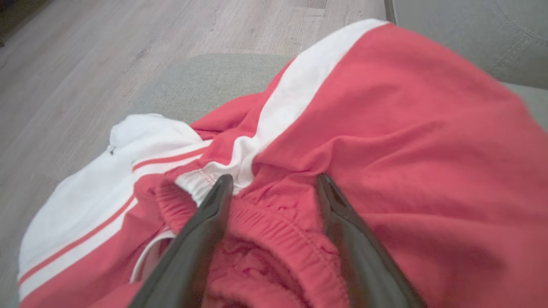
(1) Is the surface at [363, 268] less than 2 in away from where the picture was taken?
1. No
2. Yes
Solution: 1
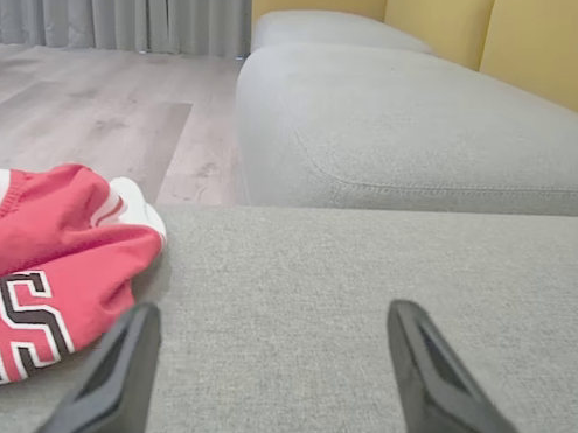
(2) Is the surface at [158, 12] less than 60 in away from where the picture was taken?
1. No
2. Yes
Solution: 1
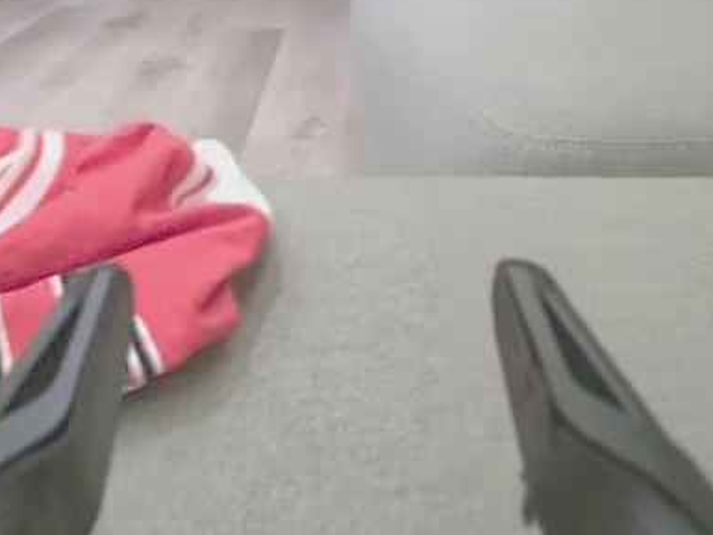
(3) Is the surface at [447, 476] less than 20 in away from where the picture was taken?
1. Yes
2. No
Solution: 1
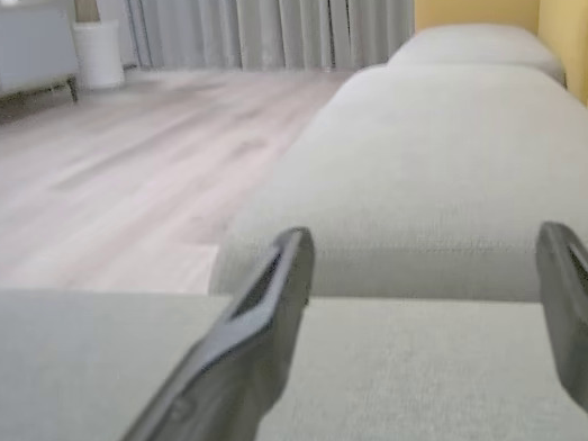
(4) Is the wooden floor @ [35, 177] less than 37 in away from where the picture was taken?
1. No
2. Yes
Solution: 1
